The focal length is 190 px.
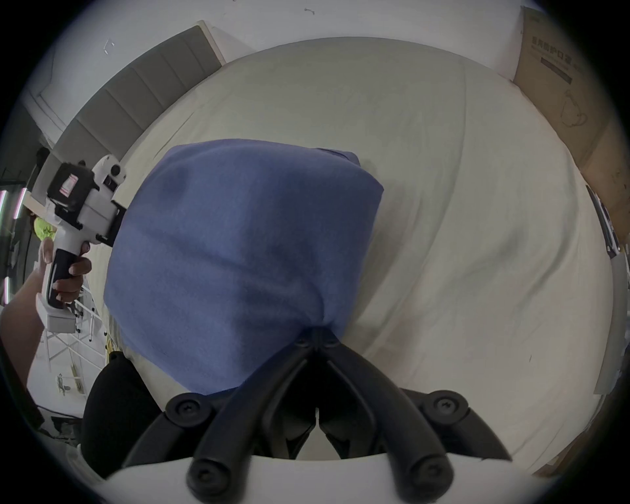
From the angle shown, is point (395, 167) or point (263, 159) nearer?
point (263, 159)

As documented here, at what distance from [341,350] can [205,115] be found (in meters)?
0.403

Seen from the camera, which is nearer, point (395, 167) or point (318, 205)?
point (318, 205)

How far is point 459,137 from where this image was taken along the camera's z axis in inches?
4.91

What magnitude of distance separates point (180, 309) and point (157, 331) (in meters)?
0.033

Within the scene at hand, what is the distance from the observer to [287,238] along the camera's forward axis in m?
0.095

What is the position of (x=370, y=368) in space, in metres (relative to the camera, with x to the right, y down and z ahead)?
(0.023, 0.047, 0.065)

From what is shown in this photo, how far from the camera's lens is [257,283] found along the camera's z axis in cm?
9.1

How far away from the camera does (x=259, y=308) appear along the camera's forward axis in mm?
90

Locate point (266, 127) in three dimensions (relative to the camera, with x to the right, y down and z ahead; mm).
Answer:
(-54, -138, 173)

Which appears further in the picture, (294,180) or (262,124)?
(262,124)

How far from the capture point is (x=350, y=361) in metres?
0.070

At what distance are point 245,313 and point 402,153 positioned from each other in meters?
0.160

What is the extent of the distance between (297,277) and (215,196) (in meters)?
0.066

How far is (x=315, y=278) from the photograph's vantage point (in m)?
0.099

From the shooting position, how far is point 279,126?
0.554 ft

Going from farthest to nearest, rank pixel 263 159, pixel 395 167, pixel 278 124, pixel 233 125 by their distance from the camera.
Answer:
pixel 233 125, pixel 278 124, pixel 395 167, pixel 263 159

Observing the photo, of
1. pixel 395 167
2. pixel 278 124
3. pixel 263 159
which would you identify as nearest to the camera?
pixel 263 159

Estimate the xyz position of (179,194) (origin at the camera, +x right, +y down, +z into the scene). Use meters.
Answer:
(-0.091, -0.039, 0.101)

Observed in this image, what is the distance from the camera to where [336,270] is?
98 mm

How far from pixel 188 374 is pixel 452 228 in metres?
0.203

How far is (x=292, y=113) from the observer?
17.5cm

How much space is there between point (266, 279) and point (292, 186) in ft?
0.163
